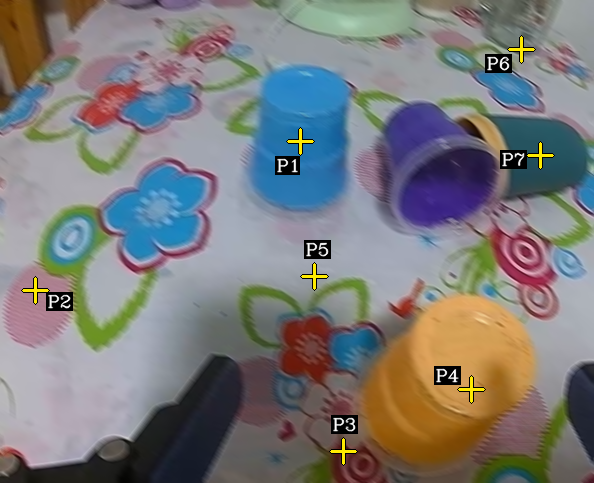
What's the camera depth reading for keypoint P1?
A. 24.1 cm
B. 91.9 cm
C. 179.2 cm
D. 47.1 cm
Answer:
A.
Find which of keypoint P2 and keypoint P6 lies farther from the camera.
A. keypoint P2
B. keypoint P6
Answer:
B.
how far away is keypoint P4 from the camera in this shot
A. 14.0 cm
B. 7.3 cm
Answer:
A.
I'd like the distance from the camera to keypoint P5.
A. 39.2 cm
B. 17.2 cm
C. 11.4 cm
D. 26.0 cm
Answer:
D.
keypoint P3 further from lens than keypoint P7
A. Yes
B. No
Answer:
B.
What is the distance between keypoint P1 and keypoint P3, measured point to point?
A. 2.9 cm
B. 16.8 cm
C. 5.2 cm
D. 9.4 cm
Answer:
B.
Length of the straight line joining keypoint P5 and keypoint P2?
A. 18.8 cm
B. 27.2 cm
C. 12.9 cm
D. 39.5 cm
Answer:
A.
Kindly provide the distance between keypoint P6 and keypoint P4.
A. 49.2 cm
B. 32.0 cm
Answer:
A.
